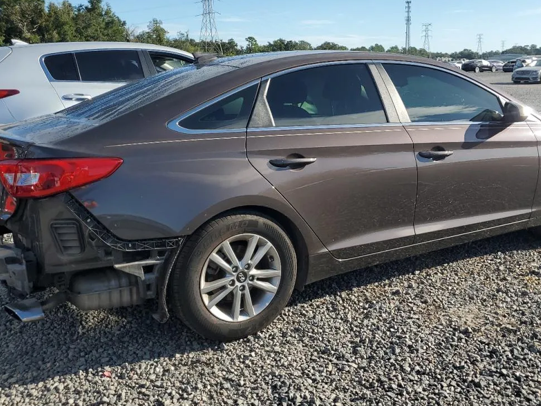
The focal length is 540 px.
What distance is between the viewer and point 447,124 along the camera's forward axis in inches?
151

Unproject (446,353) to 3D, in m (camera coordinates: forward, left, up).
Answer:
(2.99, -0.98, -0.84)

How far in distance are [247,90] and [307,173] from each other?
61cm

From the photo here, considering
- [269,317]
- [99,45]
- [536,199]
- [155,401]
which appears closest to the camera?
[155,401]

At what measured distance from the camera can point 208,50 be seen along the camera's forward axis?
47192mm

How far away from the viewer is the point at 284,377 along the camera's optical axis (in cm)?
286

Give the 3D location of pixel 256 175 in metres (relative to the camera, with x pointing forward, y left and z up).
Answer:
(3.06, 0.08, 0.16)

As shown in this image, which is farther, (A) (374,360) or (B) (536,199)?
(B) (536,199)

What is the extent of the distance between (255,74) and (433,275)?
201cm

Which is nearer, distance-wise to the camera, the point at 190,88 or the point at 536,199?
the point at 190,88

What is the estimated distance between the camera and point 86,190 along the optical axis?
2747 millimetres

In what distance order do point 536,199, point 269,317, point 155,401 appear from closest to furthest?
point 155,401
point 269,317
point 536,199

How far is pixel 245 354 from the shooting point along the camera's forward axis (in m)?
3.10

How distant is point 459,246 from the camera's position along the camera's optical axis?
4.64m

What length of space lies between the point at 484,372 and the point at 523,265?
5.48 ft

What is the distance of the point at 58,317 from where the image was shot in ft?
11.8

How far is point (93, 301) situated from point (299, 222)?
121 cm

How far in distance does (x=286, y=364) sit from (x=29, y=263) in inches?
56.8

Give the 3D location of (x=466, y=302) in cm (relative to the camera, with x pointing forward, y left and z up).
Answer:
(360, -132, -67)

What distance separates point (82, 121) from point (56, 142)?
34 centimetres

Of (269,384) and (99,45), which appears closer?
(269,384)

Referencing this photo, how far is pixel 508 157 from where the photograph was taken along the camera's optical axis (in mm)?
4053

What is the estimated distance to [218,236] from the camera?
9.78ft
